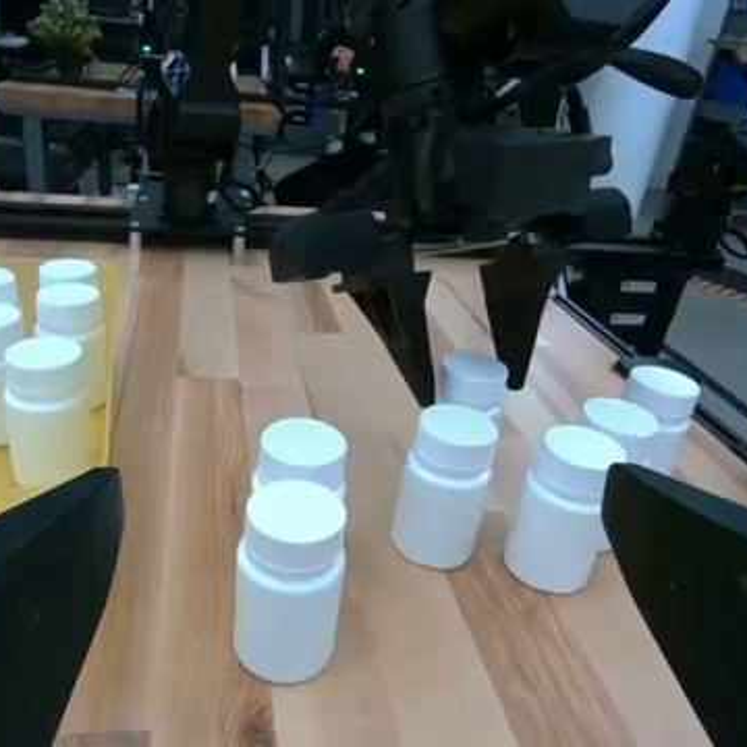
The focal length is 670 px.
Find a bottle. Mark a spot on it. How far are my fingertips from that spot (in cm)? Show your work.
Where the fingertips would meet: at (372, 497), depth ≈ 11.0 cm
Bottle: at (289, 550), depth ≈ 22.6 cm
Ahead = object depth - fingertip depth = 22.6 - 11.0 = 11.6 cm
Right of the fingertips ≈ -1.7 cm
Down from the fingertips ≈ 3.9 cm
Total distance = sqrt(ahead^2 + right^2 + down^2) = sqrt(11.6^2 + (-1.7)^2 + 3.9^2) = 12.4 cm
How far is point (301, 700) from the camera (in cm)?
25.1
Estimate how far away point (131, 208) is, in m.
0.779
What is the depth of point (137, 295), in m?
0.587
